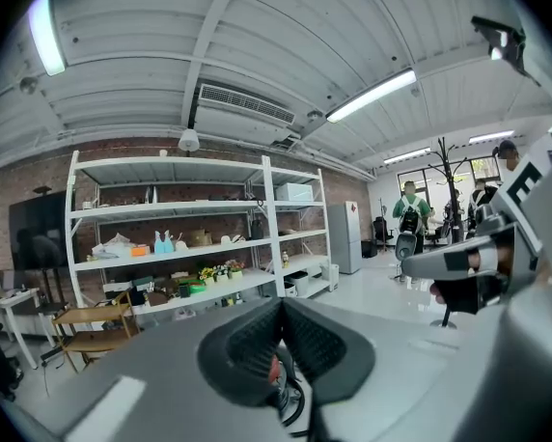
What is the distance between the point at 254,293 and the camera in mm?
1964

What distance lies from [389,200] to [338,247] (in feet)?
11.214

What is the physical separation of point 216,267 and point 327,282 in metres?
1.625

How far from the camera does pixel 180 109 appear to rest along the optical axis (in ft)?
5.009

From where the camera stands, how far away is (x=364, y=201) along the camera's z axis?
4502mm

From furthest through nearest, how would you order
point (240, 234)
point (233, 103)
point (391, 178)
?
point (391, 178), point (240, 234), point (233, 103)

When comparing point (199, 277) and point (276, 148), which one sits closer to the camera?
point (199, 277)

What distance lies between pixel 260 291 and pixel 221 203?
1.416 meters

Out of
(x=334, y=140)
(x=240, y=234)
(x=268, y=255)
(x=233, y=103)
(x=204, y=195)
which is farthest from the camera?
(x=334, y=140)

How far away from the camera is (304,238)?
2644 millimetres

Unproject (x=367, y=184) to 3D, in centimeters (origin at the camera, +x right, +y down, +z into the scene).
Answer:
(342.6, -141.8, 490.7)

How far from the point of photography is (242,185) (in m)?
2.100

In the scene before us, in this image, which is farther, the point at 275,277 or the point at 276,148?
the point at 276,148

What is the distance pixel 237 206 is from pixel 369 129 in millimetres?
2927

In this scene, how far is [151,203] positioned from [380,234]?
5.634 m

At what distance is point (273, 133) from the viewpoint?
1.996 m

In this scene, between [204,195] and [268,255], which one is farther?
[268,255]

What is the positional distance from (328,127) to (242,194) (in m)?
1.966

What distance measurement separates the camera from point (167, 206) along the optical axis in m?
1.041

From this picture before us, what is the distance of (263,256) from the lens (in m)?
2.210

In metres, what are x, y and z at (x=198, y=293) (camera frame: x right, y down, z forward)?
(-0.712, 0.650, 1.153)

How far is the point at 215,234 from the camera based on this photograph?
72.51 inches

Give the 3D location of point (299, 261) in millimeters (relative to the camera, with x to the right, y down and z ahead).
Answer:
(342, 581, 2045)
